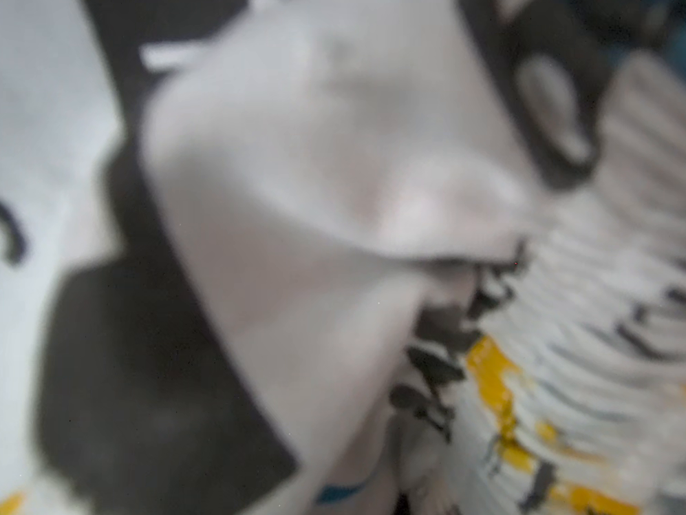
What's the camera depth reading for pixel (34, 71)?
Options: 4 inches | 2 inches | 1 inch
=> 2 inches
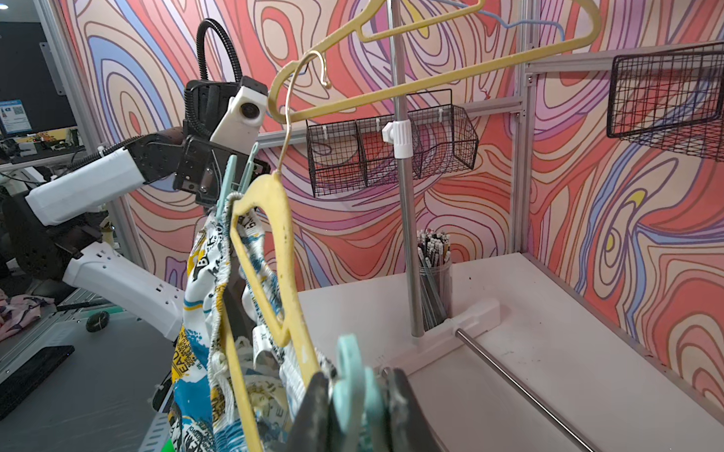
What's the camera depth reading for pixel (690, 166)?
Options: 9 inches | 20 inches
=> 20 inches
